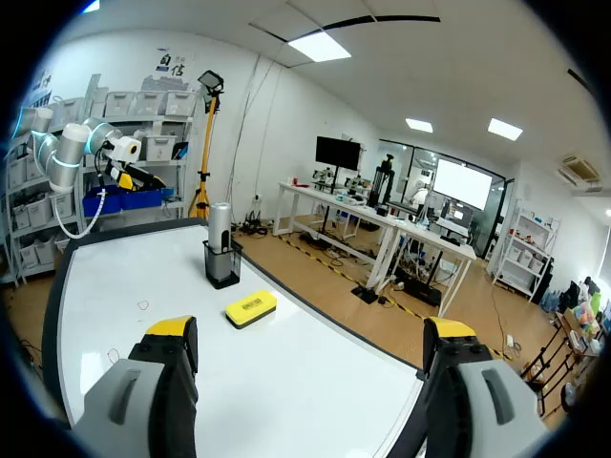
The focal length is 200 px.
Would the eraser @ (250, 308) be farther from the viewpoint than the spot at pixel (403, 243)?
No.
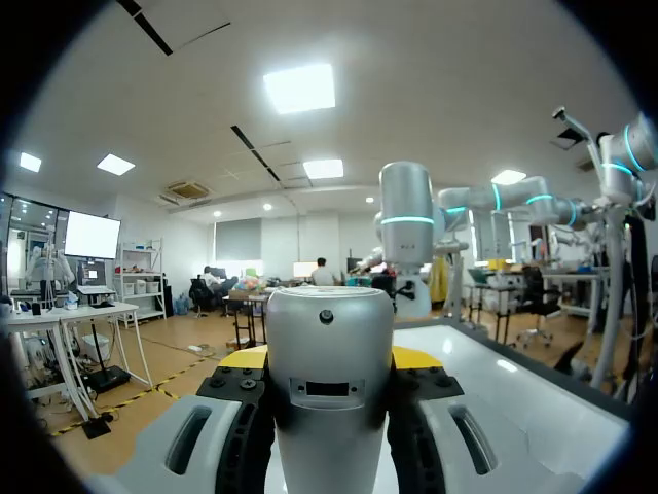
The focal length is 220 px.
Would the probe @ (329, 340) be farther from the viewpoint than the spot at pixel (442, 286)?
No.
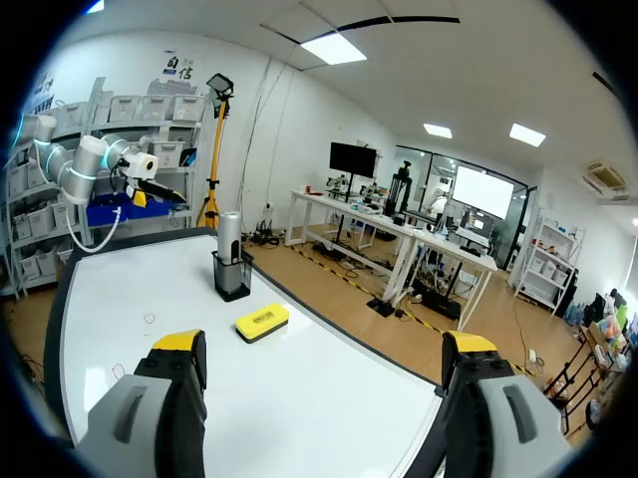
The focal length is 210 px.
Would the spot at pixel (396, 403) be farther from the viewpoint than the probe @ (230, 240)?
No.
